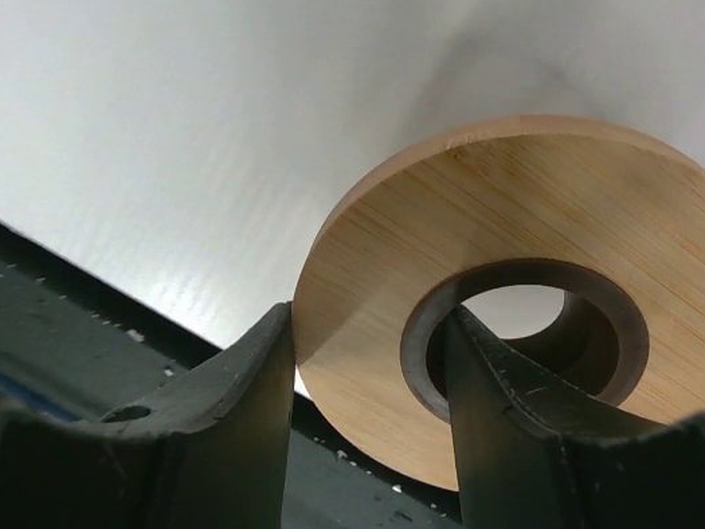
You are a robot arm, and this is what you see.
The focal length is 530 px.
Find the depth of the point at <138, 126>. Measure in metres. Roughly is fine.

0.18 metres

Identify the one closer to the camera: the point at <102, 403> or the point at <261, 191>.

the point at <261, 191>

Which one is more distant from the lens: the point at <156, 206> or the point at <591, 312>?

the point at <156, 206>

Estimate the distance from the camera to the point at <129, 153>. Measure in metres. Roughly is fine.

0.19 metres

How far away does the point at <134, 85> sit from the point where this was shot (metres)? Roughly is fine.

0.18 metres

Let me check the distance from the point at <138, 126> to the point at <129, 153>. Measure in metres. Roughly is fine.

0.01 metres

